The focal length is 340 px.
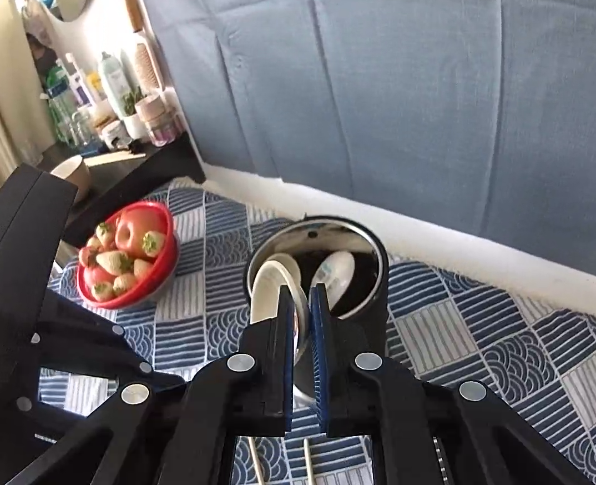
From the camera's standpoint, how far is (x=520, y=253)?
1.227 feet

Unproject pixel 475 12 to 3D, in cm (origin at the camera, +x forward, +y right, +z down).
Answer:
(22.5, 16.2, -20.1)

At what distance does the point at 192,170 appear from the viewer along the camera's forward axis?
0.721 m

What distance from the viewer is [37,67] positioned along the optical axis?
789 millimetres

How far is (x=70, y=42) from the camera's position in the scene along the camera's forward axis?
712 millimetres

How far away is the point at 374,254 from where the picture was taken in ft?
0.831

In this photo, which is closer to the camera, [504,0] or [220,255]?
[504,0]

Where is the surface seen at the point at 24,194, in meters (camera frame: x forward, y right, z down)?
(0.084, -0.089, -0.013)

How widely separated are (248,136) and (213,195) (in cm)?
12.3

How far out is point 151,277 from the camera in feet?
1.287

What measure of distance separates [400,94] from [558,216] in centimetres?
23.2

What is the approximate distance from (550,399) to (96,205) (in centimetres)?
74.9

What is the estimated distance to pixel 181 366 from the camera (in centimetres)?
37.6

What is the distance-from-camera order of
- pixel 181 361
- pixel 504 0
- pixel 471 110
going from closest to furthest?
pixel 504 0, pixel 471 110, pixel 181 361

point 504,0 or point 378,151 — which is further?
point 378,151

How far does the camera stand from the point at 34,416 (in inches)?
3.80

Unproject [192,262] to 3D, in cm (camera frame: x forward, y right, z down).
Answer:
(49.9, -15.9, 3.2)

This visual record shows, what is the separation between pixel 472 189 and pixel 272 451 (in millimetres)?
360

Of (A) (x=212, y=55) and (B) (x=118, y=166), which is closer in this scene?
(A) (x=212, y=55)

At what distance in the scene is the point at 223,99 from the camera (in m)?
0.528

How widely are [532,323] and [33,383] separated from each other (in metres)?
0.439

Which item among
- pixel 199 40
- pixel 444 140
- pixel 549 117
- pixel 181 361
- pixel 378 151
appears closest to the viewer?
pixel 549 117

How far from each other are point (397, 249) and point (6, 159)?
1.116 metres
